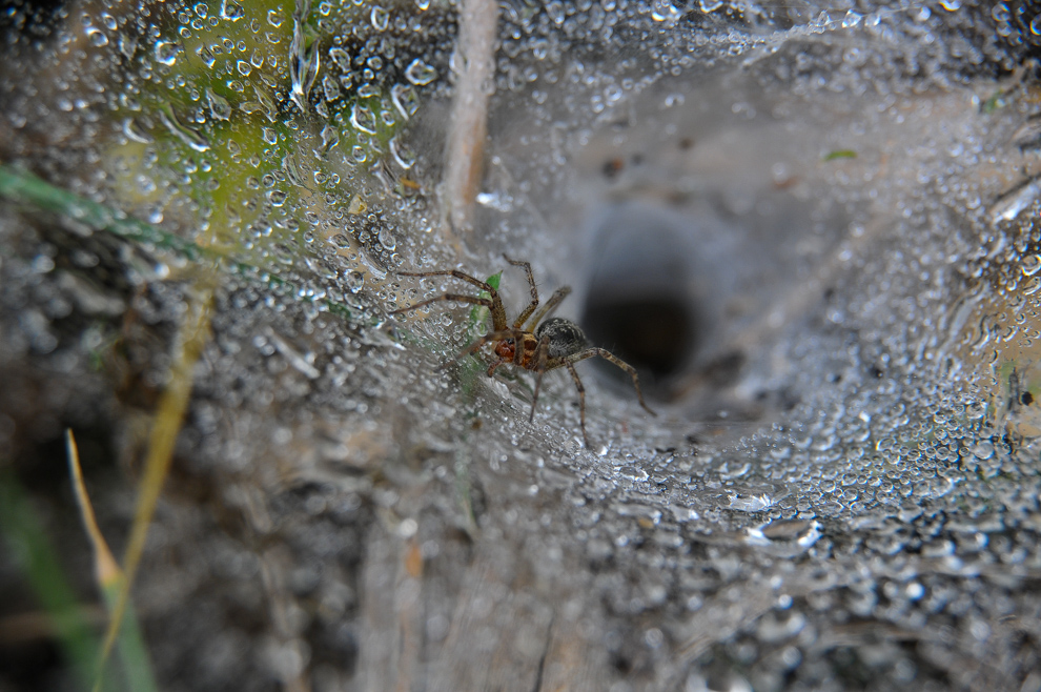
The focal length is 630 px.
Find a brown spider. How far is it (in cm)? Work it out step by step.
Position in the image: (534, 339)
Edge pixels: (402, 271), (656, 414)
Span in pixels = sqrt((656 - 402)**2 + (414 - 271)**2) = 291 px
Actual span ~ 3.0 cm
Depth = focal length * actual span / span in pixels = 630 * 3.0 / 291 = 6.5 cm
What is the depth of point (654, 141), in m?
0.072
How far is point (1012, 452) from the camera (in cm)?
4.8
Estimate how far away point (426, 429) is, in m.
0.049
